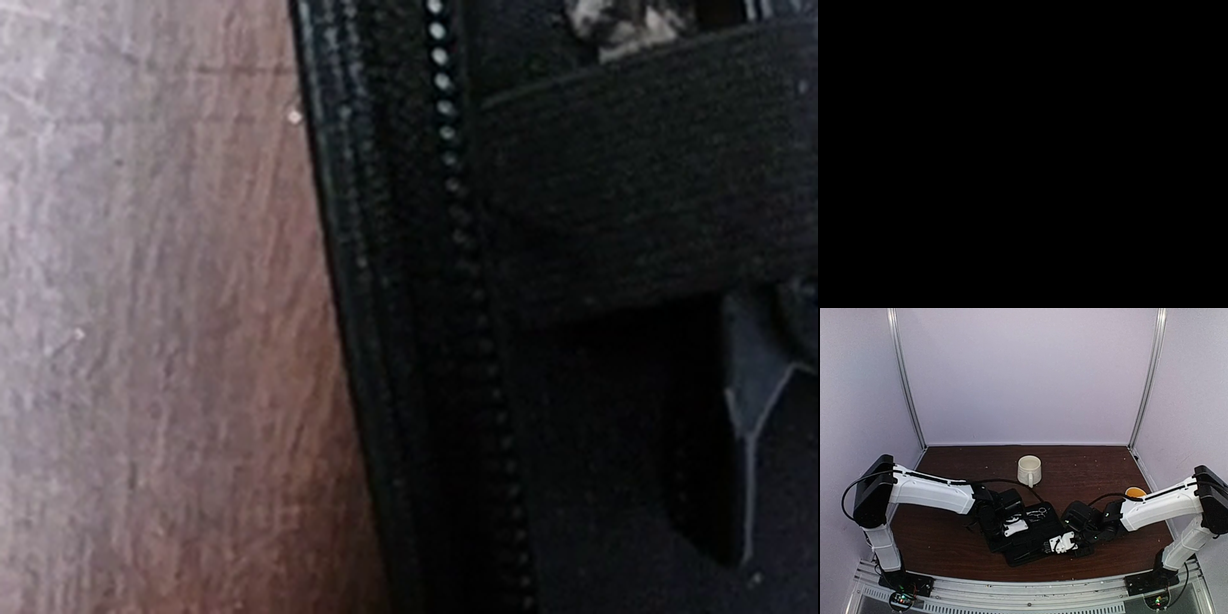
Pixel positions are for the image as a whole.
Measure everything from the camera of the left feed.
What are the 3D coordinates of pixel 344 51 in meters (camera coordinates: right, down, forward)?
(-0.005, -0.020, 0.076)

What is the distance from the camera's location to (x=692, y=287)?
2.77 inches

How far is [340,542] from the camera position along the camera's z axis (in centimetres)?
8.4

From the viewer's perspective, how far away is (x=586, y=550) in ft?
0.275

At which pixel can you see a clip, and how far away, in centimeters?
(810, 364), 7.9 centimeters

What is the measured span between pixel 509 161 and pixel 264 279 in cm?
2.2

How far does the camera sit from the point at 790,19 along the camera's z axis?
2.53 inches

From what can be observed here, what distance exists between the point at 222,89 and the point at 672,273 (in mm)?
38

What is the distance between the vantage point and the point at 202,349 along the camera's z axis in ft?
0.263

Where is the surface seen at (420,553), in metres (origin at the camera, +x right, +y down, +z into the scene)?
(0.001, 0.020, 0.082)

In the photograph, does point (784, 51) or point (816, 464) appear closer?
point (784, 51)

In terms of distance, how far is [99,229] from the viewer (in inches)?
3.06

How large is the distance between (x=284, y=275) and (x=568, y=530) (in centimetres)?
3.2

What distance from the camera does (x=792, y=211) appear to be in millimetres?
66

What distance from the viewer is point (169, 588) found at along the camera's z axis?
0.082m
